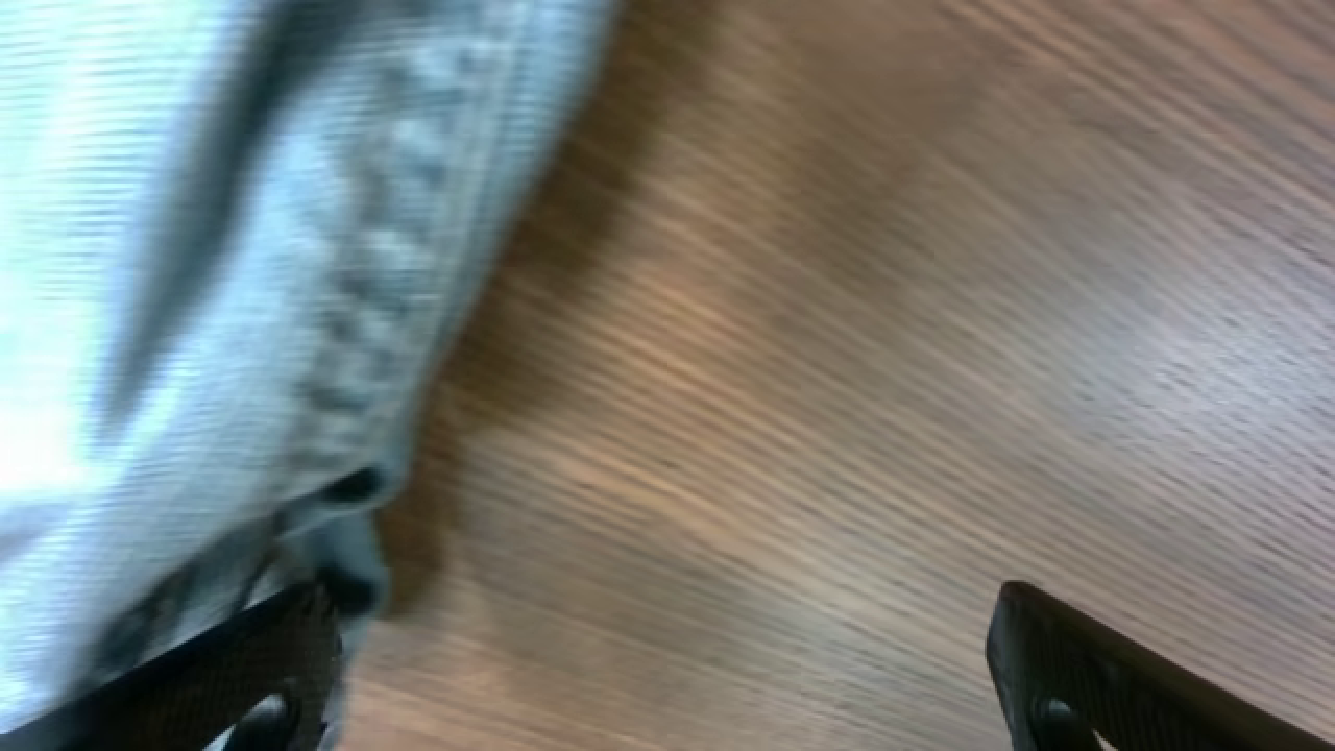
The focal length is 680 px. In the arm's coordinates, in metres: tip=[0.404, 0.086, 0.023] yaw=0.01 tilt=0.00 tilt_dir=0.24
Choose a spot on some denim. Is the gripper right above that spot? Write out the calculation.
Denim: at (276, 155)
Where the gripper would land: (663, 473)
Offset right in the picture: about -0.052 m
Offset up in the picture: about 0.060 m
Picture right, in the arm's axes = (cos(yaw), sin(yaw)) = (cos(0.01), sin(0.01)) = (1.000, 0.010)
Picture up, in the arm's axes = (-sin(yaw), cos(yaw)) = (-0.010, 1.000)
Move = offset right * picture right + offset up * picture up = -0.052 * (1.000, 0.010) + 0.060 * (-0.010, 1.000) = (-0.053, 0.059) m
New position = tip + move = (0.404, 0.086) + (-0.053, 0.059) = (0.351, 0.145) m
Distance to move = sqrt((-0.053)^2 + 0.059^2) = 0.079 m
Lined up (within 0.02 m)? 0.079 >= 0.02, so no
